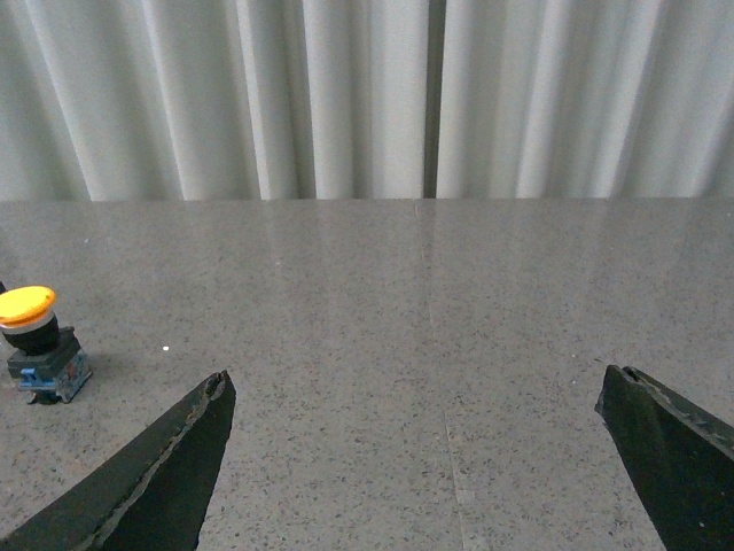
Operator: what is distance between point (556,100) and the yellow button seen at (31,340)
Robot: approx 0.639 meters
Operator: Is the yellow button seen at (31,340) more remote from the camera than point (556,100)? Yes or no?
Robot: no
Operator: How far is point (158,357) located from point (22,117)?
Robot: 0.550 meters
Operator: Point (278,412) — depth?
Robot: Around 0.313 meters.
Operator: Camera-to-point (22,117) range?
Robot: Depth: 0.669 meters.
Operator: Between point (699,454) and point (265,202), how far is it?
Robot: 0.649 meters or so.
